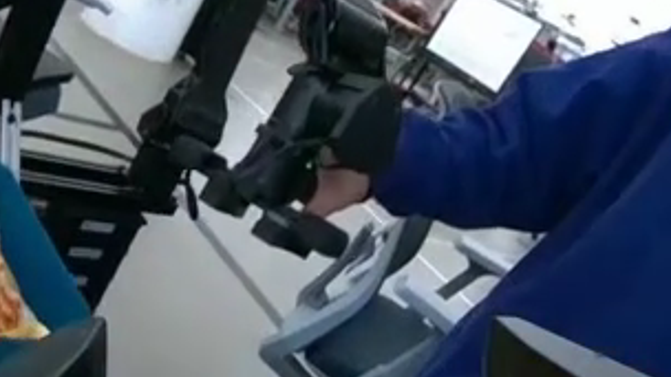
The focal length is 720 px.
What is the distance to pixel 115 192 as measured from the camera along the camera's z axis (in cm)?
84.4

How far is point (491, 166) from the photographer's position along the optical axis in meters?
0.679

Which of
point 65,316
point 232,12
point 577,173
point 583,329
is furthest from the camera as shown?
point 232,12

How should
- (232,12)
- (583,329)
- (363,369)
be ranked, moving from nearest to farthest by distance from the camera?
(583,329) < (232,12) < (363,369)

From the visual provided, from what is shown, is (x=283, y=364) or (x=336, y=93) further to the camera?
(x=283, y=364)

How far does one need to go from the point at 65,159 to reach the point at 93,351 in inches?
31.58

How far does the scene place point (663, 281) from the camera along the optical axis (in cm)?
59.4

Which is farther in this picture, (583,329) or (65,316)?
(583,329)

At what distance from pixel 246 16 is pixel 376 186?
0.284 m

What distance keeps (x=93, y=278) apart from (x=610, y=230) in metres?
0.595

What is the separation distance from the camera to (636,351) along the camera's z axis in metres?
0.584

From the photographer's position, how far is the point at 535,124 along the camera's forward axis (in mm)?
688

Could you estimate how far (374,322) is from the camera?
4.989ft

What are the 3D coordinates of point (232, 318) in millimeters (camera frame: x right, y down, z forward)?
(-369, 463, 2499)

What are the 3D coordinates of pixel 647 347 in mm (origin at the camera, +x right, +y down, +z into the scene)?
(237, 123, 581)

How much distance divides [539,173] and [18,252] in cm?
47.4

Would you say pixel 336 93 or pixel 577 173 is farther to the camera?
pixel 577 173

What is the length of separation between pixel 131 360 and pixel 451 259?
0.943 metres

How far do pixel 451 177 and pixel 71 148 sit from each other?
0.493m

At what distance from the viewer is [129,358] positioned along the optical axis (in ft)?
6.553

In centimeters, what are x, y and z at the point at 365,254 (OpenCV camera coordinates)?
(6.1, 15.2, 165.0)

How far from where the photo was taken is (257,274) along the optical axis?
115.42 inches

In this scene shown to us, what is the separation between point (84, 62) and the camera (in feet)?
12.331
